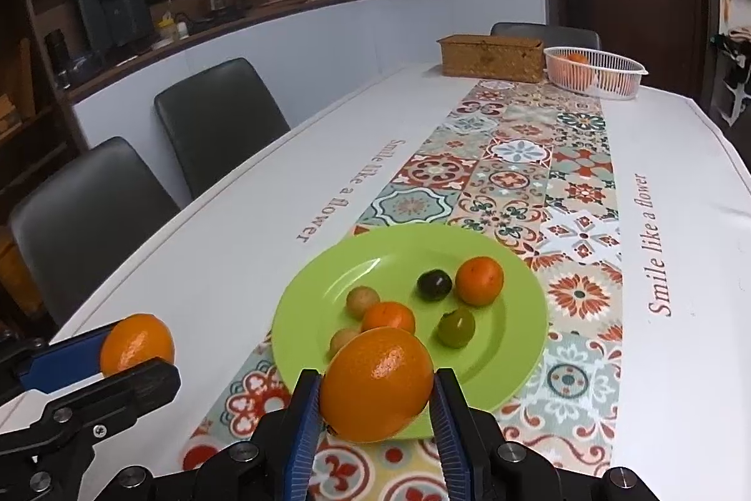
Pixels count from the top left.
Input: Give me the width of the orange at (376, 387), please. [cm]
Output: Probably around 3.9 cm.
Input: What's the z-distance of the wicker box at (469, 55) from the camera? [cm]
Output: 82.3 cm or so.
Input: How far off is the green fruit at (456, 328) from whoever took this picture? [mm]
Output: The camera is 272 mm from the green fruit at (456, 328).
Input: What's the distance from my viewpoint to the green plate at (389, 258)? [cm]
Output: Somewhere near 36.4 cm.
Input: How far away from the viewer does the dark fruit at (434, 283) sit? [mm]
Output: Approximately 311 mm.
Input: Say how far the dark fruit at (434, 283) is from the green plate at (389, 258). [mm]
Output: Straight line: 67 mm.
